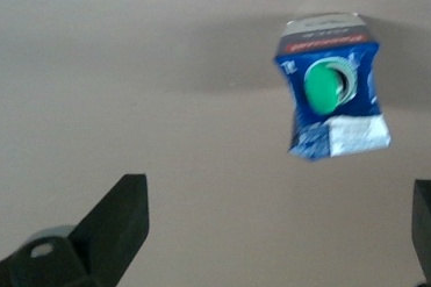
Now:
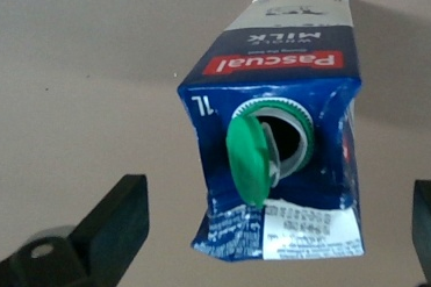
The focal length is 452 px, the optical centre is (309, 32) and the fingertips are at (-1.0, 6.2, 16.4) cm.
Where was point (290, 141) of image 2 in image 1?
[342, 81]
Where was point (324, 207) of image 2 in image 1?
[365, 118]
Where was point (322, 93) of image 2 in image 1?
[358, 53]
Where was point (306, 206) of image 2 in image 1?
[355, 116]
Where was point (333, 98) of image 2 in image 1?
[364, 55]
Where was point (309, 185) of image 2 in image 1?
[355, 107]
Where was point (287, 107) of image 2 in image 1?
[339, 62]
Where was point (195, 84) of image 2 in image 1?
[282, 56]
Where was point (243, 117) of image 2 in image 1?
[318, 67]
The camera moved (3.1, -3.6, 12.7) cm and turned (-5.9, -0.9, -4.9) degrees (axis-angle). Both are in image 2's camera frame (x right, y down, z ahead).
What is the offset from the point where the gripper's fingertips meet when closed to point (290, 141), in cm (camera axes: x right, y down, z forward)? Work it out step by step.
In image 1: (342, 81)
Lens distortion: small
With the camera's turn undone = (342, 81) rotated by (5.9, 0.9, 4.9) degrees = (347, 37)
Parallax in y = 37 − 141 = -104 px
Pixels from centre = 37 − 32 = 5 px
Depth = (focal length × move down − pixels from centre × move ahead) / parallax = (452 × (-3.6) − 5 × 12.7) / (-104) = (-1627.2 − 63.5) / (-104) = -1690.7 / (-104) = 16.3 cm
Right of the camera = (x − centre x) × depth / focal length = (290 − 309) × 16.3 / 452 = -0.7 cm
Down from the camera = (y − centre y) × depth / focal length = (141 − 32) × 16.3 / 452 = 3.9 cm
From the fingertips = (right, down, depth) − fingertips = (-0.7, 3.9, 16.3) − (-1.0, 6.2, 16.4) = (0.3, -2.3, -0.1) cm
Between the fingers? no
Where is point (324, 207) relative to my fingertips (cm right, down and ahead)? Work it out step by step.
In image 1: (365, 118)
Lens distortion: small
With the camera's turn undone = (365, 118) rotated by (5.9, 0.9, 4.9) degrees = (366, 75)
Parallax in y = 75 − 207 = -132 px
Pixels from centre = 75 − 32 = 43 px
Depth = (focal length × move down − pixels from centre × move ahead) / parallax = (452 × (-3.6) − 43 × 12.7) / (-132) = (-1627.2 − 546.1) / (-132) = -2173.3 / (-132) = 16.5 cm
Right of the camera = (x − centre x) × depth / focal length = (324 − 309) × 16.5 / 452 = 0.5 cm
Down from the camera = (y − centre y) × depth / focal length = (207 − 32) × 16.5 / 452 = 6.4 cm
From the fingertips = (right, down, depth) − fingertips = (0.5, 6.4, 16.5) − (-1.0, 6.2, 16.4) = (1.5, 0.2, 0.1) cm
Between the fingers? yes
